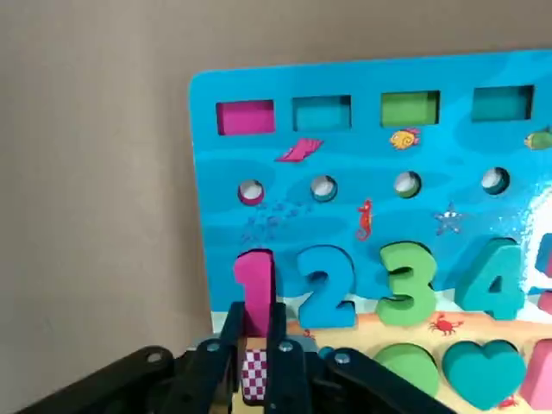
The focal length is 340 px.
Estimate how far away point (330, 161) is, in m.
0.147
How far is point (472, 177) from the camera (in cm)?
14.7
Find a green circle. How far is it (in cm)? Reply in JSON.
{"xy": [409, 367], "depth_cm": 16.1}
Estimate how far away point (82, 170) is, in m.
0.158
